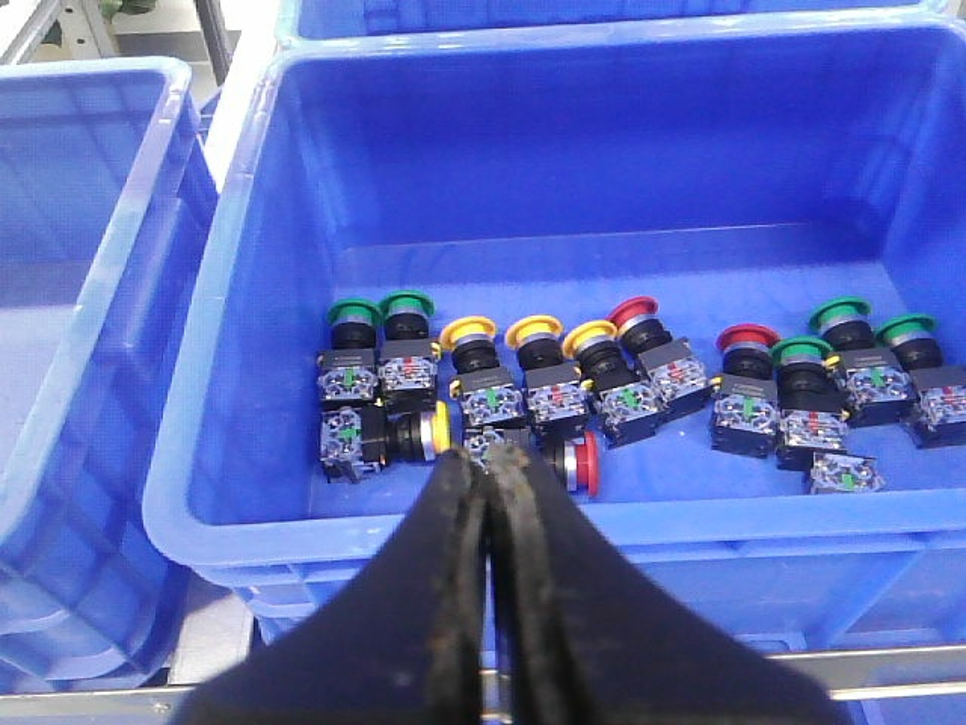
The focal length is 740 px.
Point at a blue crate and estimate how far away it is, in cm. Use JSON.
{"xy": [101, 355], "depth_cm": 32.3}
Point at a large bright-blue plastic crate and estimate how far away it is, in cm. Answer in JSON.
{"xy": [759, 166], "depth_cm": 52.4}
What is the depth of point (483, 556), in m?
0.110
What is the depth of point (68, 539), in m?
0.304
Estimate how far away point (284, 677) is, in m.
0.061
